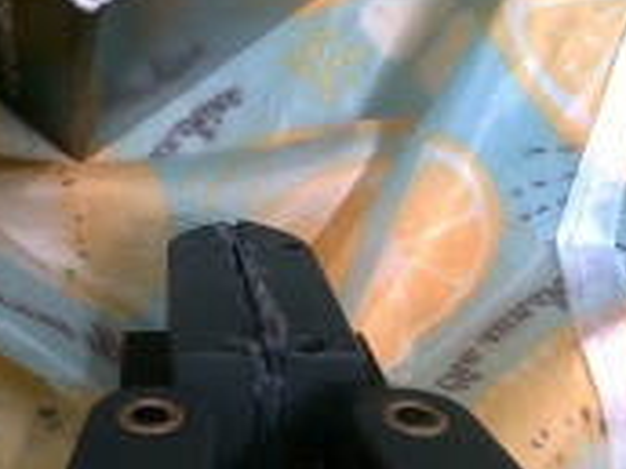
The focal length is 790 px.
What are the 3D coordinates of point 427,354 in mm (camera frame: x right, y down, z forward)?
(15, 17, 114)

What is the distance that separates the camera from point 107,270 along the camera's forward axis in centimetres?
11.1

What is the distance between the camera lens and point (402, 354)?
114 mm

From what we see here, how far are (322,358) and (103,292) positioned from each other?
0.045 m

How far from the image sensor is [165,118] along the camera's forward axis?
114 mm

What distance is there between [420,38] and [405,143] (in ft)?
0.063

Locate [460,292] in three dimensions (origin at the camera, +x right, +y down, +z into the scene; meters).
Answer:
(0.020, 0.008, 0.117)

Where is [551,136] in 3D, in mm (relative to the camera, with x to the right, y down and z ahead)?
(33, -14, 122)

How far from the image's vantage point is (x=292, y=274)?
0.088m

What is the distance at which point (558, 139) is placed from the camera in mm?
122

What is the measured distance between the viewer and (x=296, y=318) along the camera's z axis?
0.266 feet

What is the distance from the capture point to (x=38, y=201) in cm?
10.8

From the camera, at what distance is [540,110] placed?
0.402 ft

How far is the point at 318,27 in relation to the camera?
0.410ft
